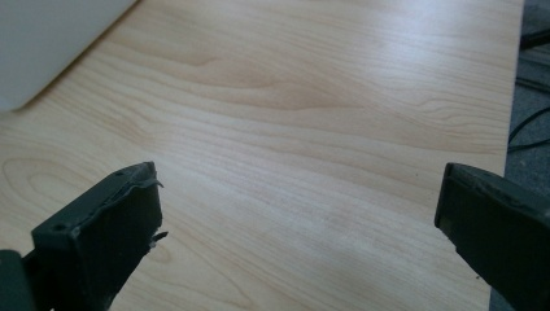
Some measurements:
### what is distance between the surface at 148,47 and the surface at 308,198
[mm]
Around 166 mm

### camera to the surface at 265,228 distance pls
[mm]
Around 149 mm

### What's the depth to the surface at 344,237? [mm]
Around 146 mm

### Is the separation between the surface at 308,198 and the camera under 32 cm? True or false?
True

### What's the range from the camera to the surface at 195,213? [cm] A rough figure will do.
Around 15 cm

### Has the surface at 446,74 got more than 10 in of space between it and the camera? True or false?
False

